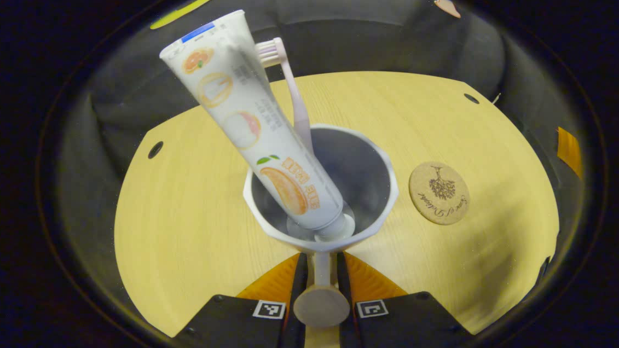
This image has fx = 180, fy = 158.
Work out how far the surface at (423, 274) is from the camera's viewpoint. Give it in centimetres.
13

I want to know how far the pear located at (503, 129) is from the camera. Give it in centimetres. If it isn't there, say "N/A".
N/A

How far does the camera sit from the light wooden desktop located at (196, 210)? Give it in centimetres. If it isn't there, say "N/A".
20

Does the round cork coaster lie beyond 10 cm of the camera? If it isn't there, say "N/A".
yes

